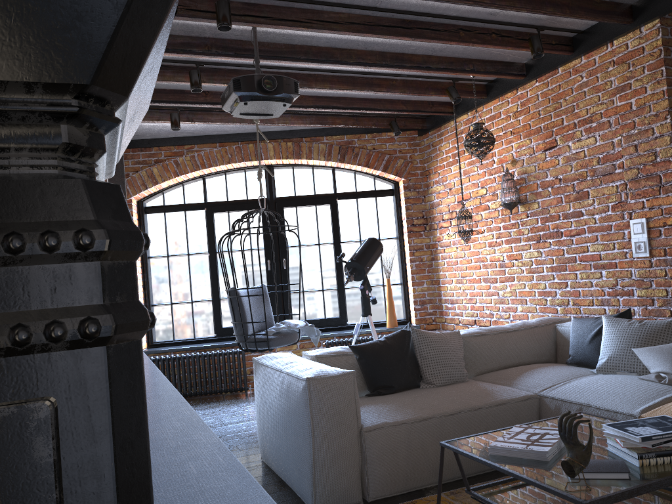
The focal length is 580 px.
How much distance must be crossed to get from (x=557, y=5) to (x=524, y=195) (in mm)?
1725

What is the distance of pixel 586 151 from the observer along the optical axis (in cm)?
430

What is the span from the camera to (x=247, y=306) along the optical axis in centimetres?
474

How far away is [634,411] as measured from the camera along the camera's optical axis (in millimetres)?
2734

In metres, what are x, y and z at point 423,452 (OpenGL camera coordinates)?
(0.44, -0.99, -2.94)

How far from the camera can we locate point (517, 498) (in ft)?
7.41

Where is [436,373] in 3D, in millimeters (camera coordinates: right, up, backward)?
(610, -715, -3527)

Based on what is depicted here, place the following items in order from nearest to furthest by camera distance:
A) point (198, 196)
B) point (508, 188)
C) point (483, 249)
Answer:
point (508, 188) → point (483, 249) → point (198, 196)

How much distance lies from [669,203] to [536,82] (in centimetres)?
156

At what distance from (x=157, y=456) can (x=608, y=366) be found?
312 cm

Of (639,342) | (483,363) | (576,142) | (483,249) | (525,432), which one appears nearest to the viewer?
(525,432)

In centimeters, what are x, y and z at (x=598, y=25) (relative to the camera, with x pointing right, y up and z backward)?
(183, 160, -406)

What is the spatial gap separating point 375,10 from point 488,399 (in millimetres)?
2396

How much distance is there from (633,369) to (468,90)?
286 cm

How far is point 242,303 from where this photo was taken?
184 inches

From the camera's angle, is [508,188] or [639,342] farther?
[508,188]

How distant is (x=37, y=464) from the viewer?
218mm

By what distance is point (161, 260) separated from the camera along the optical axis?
42390 mm

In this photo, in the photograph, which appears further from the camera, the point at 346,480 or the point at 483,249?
the point at 483,249

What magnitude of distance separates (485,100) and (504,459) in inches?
153

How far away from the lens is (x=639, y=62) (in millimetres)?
3833

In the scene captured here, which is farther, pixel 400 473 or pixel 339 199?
pixel 339 199

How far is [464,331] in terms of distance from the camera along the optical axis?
4.08 metres
